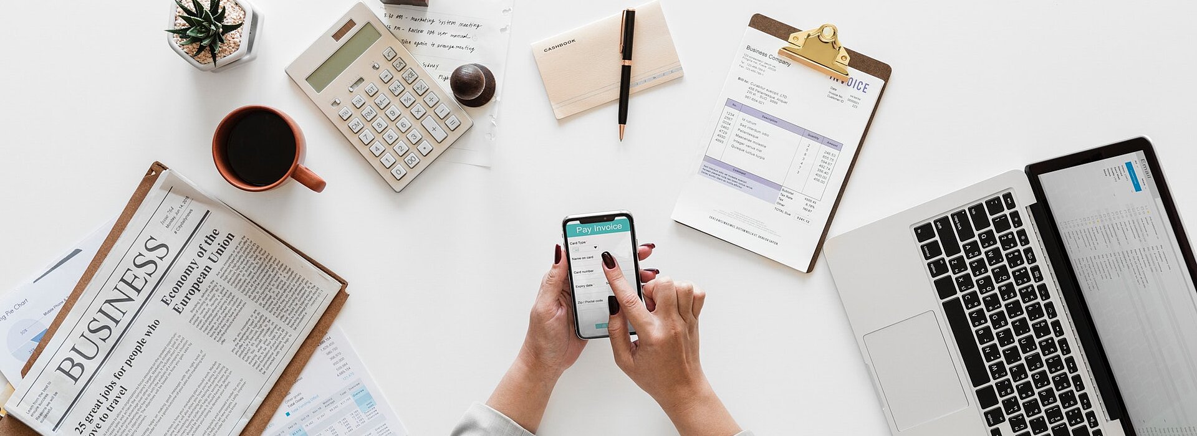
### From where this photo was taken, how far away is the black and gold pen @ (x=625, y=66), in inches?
33.4

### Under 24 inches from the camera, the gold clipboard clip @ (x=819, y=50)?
No.

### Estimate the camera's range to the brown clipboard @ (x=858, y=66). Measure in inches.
34.2

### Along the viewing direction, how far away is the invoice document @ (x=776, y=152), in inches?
34.3

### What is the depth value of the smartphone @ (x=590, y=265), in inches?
31.7

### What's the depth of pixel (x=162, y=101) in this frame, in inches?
34.0

